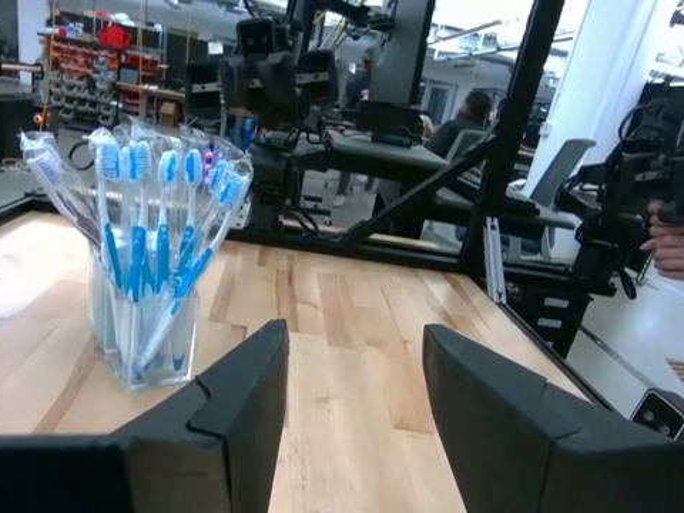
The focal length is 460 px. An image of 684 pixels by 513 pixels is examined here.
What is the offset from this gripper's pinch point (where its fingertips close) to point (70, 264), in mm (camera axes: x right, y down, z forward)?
(-270, -12, 326)

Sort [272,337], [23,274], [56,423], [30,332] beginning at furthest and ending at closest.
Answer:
[23,274], [30,332], [56,423], [272,337]

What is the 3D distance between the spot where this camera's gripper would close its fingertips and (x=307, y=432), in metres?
0.22

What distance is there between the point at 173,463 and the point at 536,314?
3.158ft

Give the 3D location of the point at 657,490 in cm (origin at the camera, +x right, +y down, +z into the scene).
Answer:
(2.9, 2.2, 4.4)

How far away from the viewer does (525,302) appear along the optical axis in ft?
2.97

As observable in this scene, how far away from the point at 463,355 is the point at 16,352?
1.129ft

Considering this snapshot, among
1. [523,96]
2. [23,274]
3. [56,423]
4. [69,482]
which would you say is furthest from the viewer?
[523,96]

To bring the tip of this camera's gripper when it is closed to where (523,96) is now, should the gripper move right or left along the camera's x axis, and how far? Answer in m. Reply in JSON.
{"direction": "right", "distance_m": 0.248}

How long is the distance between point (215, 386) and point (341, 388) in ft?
0.95

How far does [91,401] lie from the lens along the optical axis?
28.7 cm

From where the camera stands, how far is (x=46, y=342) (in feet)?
1.08

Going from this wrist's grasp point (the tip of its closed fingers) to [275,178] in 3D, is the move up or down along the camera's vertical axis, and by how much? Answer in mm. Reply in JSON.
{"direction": "up", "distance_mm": 140}

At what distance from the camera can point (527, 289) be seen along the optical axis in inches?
35.33

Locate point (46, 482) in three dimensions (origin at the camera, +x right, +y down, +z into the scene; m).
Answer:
(-0.024, 0.018, 0.035)

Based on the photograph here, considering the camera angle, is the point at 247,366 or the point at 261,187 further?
the point at 261,187

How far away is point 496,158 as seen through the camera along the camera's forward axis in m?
0.69

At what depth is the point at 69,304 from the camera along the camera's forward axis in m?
0.38

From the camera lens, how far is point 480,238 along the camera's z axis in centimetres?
72.3

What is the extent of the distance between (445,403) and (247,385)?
4.2 centimetres

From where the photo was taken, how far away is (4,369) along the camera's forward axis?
0.971 feet

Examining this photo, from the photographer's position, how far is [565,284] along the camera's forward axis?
0.89m

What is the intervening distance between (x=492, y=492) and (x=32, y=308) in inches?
15.68

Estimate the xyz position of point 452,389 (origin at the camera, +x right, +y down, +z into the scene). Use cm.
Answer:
(2.1, 2.5, 8.9)

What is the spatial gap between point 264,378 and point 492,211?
687 mm

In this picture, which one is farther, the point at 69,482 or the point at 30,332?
the point at 30,332
